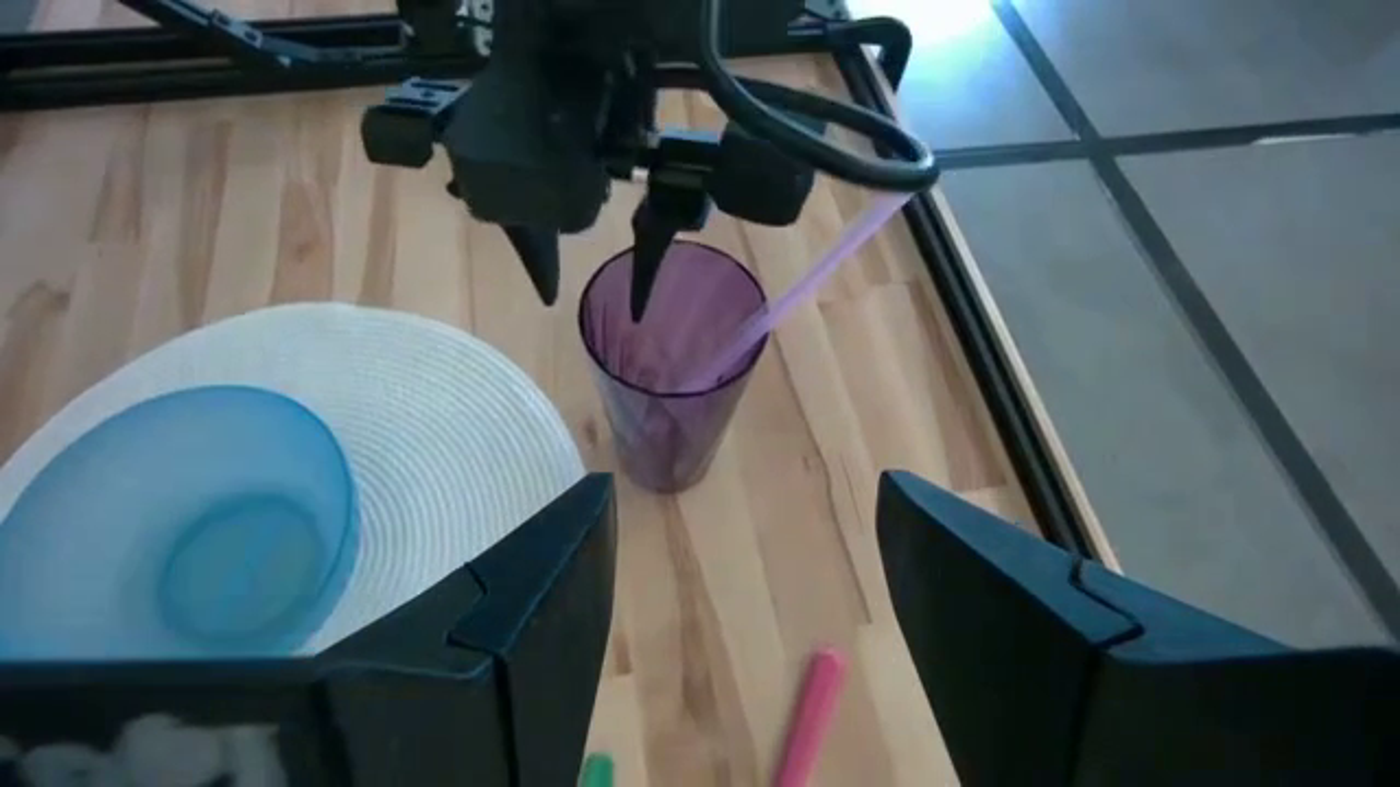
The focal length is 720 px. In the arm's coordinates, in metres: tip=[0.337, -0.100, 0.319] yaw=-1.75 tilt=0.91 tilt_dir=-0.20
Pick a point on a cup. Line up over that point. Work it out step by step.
Cup: at (648, 353)
Going straight down, the gripper lands at: (701, 736)
Gap right in the picture ≈ -0.033 m
Gap up in the picture ≈ 0.185 m
Picture right, in the arm's axes = (cos(yaw), sin(yaw)) = (cos(-1.75), sin(-1.75)) = (-0.178, -0.984)
Picture up, in the arm's axes = (-sin(yaw), cos(yaw)) = (0.984, -0.178)
Move = gap right × picture right + gap up × picture up = -0.033 × (-0.178, -0.984) + 0.185 × (0.984, -0.178) = (0.188, 0.000) m
New position = tip + move = (0.337, -0.100) + (0.188, 0.000) = (0.525, -0.100) m
Distance to move = √(0.188² + 0.000²) = 0.188 m
Lined up to begin with (within 0.02 m)? 0.188 ≥ 0.02, so no
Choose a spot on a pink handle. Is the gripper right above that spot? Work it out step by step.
Pink handle: at (823, 685)
Going straight down, the gripper lands at: (701, 736)
Gap right in the picture ≈ 0.069 m
Gap up in the picture ≈ 0.027 m
Picture right, in the arm's axes = (cos(yaw), sin(yaw)) = (cos(-1.75), sin(-1.75)) = (-0.178, -0.984)
Picture up, in the arm's axes = (-sin(yaw), cos(yaw)) = (0.984, -0.178)
Move = gap right × picture right + gap up × picture up = 0.069 × (-0.178, -0.984) + 0.027 × (0.984, -0.178) = (0.014, -0.073) m
New position = tip + move = (0.337, -0.100) + (0.014, -0.073) = (0.351, -0.173) m
Distance to move = √(0.014² + (-0.073)²) = 0.074 m
Lined up (within 0.02 m)? 0.074 ≥ 0.02, so no
